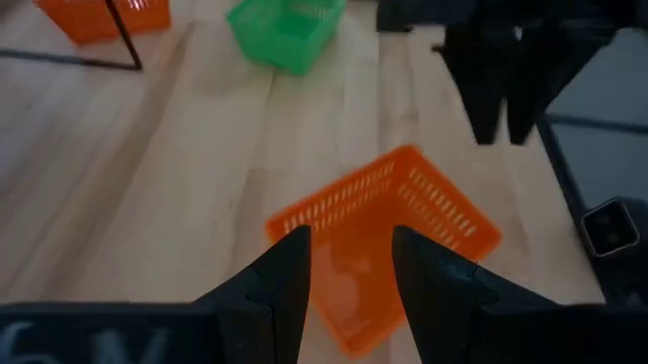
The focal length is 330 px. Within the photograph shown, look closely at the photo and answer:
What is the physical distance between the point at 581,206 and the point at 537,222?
0.216 feet

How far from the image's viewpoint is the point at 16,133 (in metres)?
0.346

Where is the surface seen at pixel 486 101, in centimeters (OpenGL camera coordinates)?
(11.4, 5.9, -23.2)

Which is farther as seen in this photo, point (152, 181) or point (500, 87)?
point (152, 181)

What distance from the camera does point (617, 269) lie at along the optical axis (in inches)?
11.60

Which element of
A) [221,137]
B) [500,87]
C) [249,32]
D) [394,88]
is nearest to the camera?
[500,87]

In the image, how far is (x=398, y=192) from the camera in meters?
0.323

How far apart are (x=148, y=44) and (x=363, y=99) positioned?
0.307 meters

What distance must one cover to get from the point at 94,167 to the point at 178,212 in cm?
10.7

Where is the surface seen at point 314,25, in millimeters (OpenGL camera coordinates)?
(-18, 247, -505)

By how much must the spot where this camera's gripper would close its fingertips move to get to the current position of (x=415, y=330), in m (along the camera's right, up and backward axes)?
(0.014, -0.019, 0.023)

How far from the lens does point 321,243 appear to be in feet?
1.006

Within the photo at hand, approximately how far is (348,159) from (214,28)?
303 millimetres

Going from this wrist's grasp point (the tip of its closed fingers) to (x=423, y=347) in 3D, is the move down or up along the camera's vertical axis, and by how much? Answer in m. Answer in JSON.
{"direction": "down", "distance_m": 0.022}

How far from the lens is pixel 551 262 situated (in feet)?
1.045

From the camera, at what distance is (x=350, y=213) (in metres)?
0.321

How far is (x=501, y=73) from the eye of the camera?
219 millimetres

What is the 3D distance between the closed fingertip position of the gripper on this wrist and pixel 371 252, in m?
0.204

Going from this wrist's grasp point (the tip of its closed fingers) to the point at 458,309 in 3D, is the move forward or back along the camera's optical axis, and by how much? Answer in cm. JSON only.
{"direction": "back", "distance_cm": 4.5}

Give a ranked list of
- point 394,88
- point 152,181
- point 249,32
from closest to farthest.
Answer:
point 152,181 → point 249,32 → point 394,88

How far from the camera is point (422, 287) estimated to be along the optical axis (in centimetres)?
8.1

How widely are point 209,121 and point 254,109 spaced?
0.055 meters

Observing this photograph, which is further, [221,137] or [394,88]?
[394,88]

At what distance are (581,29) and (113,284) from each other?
1.256 ft

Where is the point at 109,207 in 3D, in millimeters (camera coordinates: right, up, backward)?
(-204, -21, -307)

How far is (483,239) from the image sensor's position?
250mm
